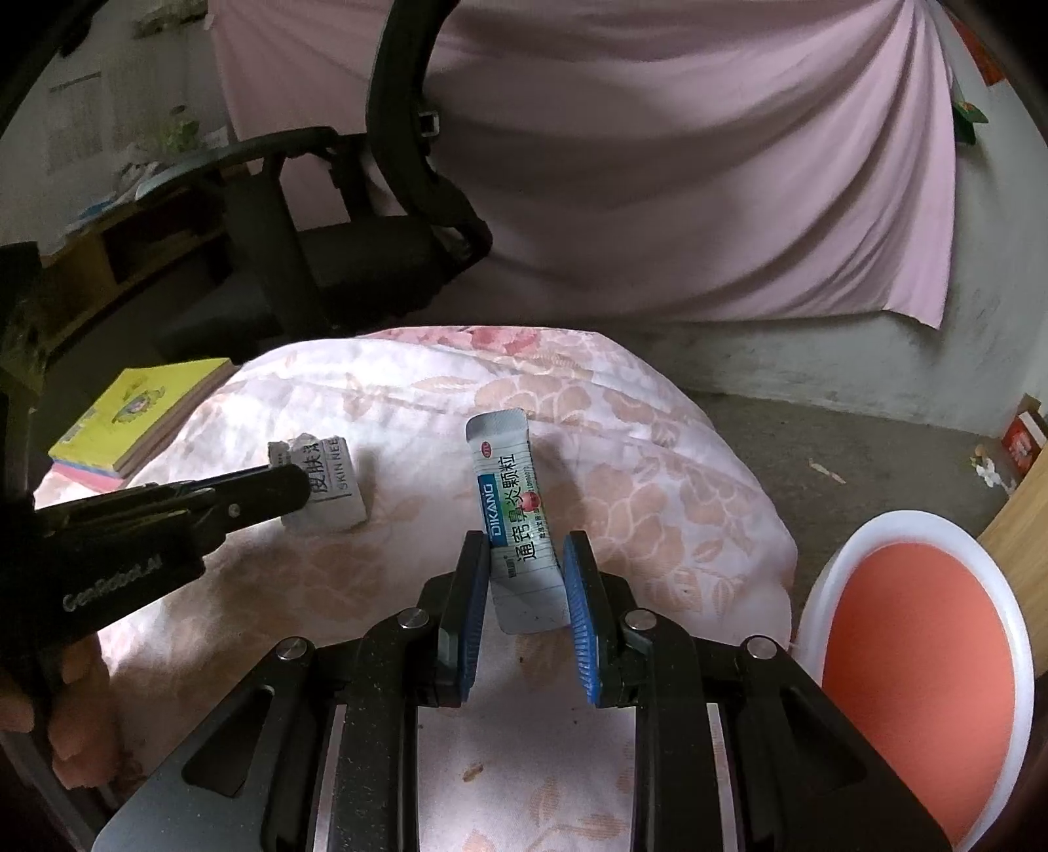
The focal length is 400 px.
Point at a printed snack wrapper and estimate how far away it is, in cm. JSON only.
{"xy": [529, 596], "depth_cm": 11.8}
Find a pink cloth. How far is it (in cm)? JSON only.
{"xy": [663, 158], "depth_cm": 64.0}
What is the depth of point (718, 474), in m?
0.17
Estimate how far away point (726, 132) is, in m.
0.57
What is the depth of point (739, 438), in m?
0.94
